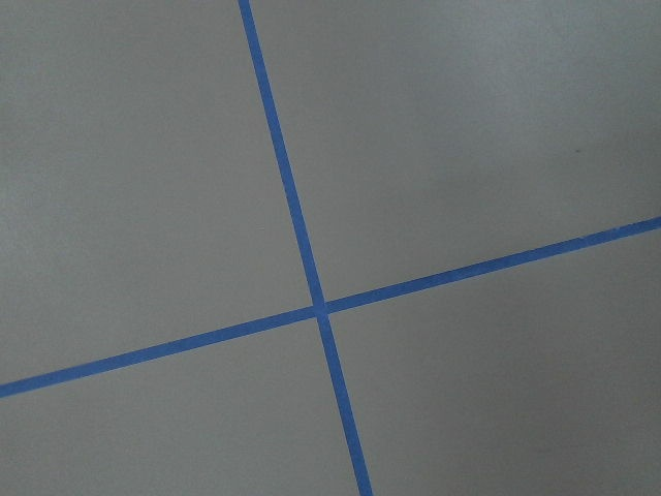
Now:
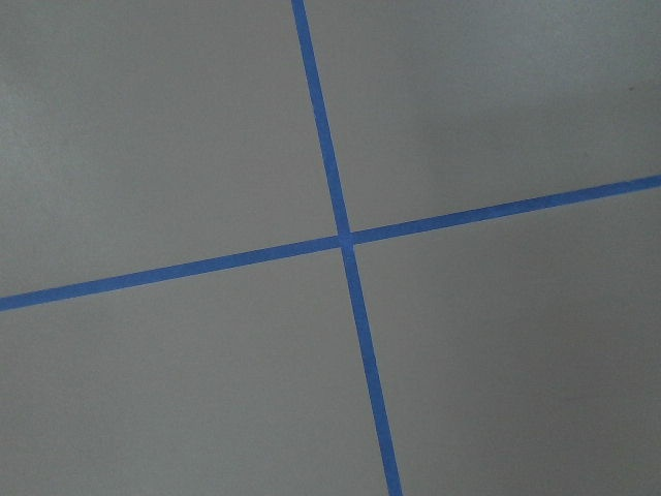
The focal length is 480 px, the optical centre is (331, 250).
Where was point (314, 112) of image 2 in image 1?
[285, 191]
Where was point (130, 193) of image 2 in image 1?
[117, 278]
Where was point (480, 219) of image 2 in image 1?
[446, 282]
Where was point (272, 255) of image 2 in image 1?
[252, 329]
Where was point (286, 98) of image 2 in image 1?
[259, 180]
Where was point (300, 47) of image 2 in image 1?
[269, 132]
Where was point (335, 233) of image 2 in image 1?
[310, 303]
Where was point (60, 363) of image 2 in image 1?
[56, 444]
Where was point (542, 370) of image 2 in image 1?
[514, 423]
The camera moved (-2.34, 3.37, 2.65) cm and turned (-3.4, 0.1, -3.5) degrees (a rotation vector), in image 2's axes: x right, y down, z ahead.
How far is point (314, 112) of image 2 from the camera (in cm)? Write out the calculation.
Same point in image 1: (285, 191)
Lens distortion: small
With the camera's turn undone = (285, 191) rotated by (3.4, -0.1, 3.5) degrees = (288, 159)
Shift in y = 159 - 112 = 47 px
Pixels from centre = 159 - 250 = -91 px
Depth = (focal length * move down - pixels from centre * move ahead) / shift = (480 * 3.37 - (-91) * 2.65) / 47 = (1617.6 - (-241.15)) / 47 = 1858.75 / 47 = 39.5 cm
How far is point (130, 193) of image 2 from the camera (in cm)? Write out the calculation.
Same point in image 1: (117, 278)
Lens distortion: small
With the camera's turn undone = (117, 278) rotated by (3.4, -0.1, 3.5) degrees = (116, 236)
Shift in y = 236 - 193 = 43 px
Pixels from centre = 236 - 250 = -14 px
Depth = (focal length * move down - pixels from centre * move ahead) / shift = (480 * 3.37 - (-14) * 2.65) / 43 = (1617.6 - (-37.1)) / 43 = 1654.7 / 43 = 38.5 cm
